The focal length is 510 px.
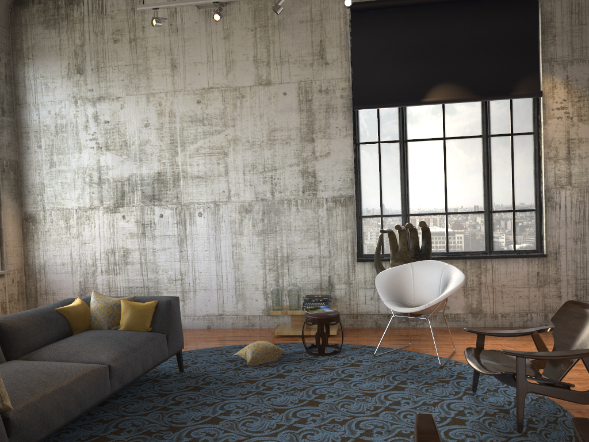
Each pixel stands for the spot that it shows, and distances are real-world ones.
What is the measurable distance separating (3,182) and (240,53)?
4.02 meters

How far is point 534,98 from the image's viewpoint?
6.85 m

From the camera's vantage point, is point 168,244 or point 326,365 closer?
point 326,365

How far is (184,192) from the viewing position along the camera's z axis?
7.54 metres

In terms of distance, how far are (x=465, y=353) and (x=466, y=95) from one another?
3.96 m

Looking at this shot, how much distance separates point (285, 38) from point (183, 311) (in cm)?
422

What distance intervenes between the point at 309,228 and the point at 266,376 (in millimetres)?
2700

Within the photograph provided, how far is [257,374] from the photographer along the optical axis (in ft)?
17.0

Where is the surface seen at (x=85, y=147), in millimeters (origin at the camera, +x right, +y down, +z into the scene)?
(-3167, -1364, 7744)

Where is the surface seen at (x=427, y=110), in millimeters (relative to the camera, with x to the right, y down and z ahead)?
(1848, -1765, 7076)

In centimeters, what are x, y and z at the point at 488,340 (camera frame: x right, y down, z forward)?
(236, 126, 621)

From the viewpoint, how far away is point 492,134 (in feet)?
22.8

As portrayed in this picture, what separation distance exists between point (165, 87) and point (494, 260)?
17.4 ft

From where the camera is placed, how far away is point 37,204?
7.91 meters

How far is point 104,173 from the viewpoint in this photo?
772 cm

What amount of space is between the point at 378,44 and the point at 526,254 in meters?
3.51

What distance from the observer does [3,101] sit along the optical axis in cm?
766

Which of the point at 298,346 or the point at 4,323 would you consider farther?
the point at 298,346

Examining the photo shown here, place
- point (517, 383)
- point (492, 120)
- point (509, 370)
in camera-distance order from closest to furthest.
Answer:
point (517, 383) → point (509, 370) → point (492, 120)

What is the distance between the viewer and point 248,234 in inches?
292

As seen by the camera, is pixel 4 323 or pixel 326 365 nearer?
pixel 4 323

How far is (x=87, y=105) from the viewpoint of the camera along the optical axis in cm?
771

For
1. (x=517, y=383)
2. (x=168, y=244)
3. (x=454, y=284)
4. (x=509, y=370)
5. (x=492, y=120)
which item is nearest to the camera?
(x=517, y=383)
